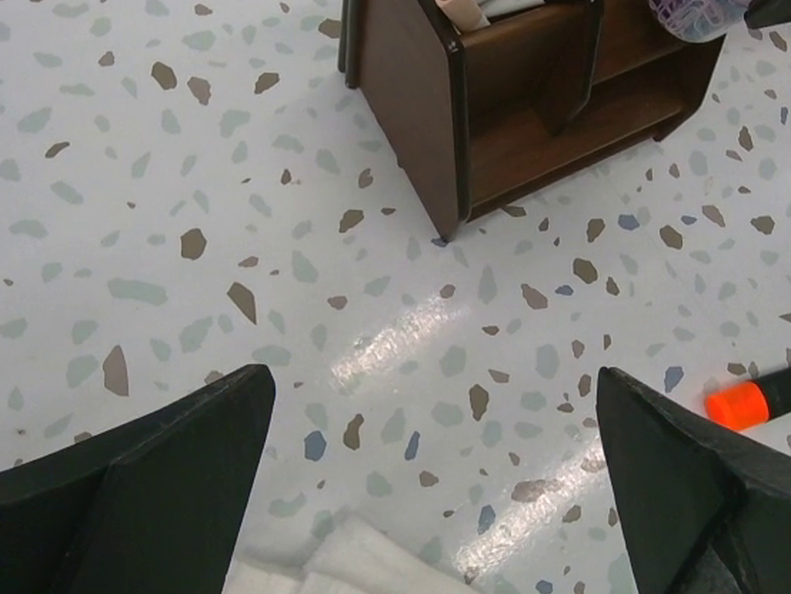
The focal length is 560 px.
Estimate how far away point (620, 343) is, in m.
0.356
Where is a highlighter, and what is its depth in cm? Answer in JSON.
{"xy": [763, 399], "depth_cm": 34.7}
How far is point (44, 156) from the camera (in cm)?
31.6
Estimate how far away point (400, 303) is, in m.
0.335
